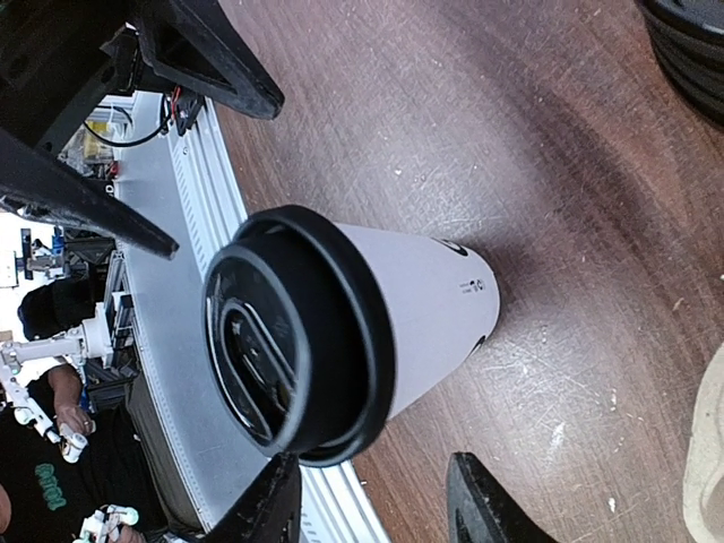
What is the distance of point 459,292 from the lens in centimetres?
14.7

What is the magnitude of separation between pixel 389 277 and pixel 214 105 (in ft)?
1.217

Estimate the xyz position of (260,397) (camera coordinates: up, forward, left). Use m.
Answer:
(-0.040, 0.113, 0.033)

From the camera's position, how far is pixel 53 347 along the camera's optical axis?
2.506ft

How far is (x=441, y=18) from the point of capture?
0.189m

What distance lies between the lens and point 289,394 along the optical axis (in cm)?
10.1

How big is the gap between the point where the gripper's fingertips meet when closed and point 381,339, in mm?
37

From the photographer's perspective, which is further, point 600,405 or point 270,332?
point 600,405

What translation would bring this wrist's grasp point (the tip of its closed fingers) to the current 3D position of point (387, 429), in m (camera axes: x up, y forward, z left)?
(-0.055, 0.154, -0.012)

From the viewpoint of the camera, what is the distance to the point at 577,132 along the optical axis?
0.150 meters

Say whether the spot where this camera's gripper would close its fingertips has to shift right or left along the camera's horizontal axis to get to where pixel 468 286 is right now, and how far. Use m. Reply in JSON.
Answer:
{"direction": "right", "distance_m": 0.040}

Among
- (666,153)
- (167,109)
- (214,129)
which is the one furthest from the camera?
(167,109)

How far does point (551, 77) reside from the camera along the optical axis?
6.07 inches

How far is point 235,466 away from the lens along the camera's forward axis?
0.420m

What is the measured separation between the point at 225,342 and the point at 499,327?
0.433 ft

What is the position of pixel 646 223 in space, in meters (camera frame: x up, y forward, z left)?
(0.019, 0.134, -0.120)

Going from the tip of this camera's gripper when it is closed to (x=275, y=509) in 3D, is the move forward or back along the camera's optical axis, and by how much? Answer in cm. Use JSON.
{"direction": "back", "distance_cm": 2.1}

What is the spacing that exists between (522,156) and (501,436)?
14.7cm

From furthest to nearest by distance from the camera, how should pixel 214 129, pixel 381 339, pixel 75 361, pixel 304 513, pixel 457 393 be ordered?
1. pixel 75 361
2. pixel 214 129
3. pixel 304 513
4. pixel 457 393
5. pixel 381 339

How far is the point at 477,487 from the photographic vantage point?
0.073 metres

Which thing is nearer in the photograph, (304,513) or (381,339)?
(381,339)

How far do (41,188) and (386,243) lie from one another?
0.357ft

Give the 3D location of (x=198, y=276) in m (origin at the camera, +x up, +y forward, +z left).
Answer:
(-0.009, 0.426, 0.201)

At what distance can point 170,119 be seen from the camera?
0.463 metres

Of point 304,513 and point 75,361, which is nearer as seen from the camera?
point 304,513

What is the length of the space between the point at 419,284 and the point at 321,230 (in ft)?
0.127

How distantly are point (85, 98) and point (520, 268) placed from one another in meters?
0.206
